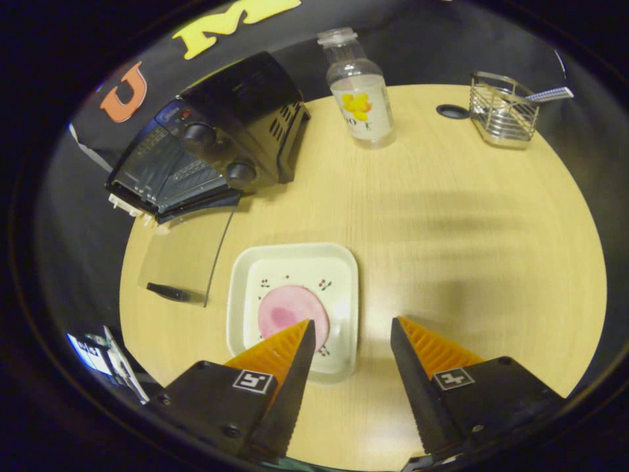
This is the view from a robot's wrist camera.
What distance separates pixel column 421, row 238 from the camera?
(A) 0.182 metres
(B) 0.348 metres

A

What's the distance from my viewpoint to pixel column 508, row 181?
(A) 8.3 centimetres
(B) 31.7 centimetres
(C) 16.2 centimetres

C

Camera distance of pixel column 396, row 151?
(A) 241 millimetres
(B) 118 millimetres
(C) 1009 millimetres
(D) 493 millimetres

A

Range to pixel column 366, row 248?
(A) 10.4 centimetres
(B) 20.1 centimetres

B

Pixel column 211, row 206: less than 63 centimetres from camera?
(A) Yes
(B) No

A

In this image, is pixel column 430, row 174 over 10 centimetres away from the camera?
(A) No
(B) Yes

B

